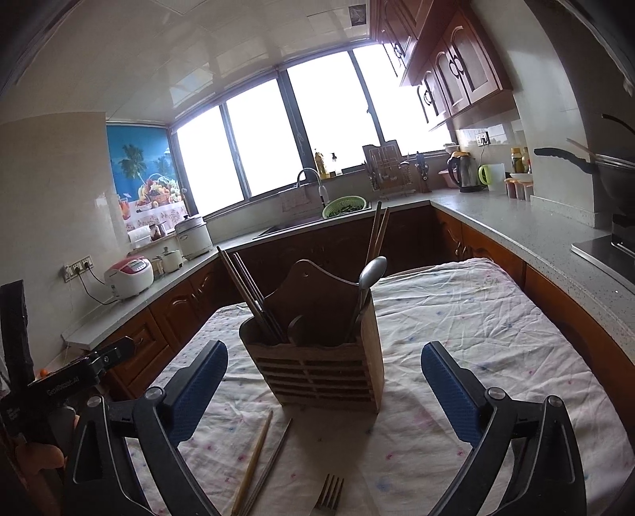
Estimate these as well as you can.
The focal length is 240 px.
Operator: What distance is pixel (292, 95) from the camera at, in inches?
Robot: Roughly 69.3 inches from the viewpoint.
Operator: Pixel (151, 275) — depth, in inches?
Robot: I'd say 46.5 inches.
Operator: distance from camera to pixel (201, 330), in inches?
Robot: Estimated at 23.8 inches.
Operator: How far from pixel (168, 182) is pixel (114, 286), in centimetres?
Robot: The distance is about 140.2 centimetres.
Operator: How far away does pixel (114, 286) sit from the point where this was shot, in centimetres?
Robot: Close to 102.6 centimetres.
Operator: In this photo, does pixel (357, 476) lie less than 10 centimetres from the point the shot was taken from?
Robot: no
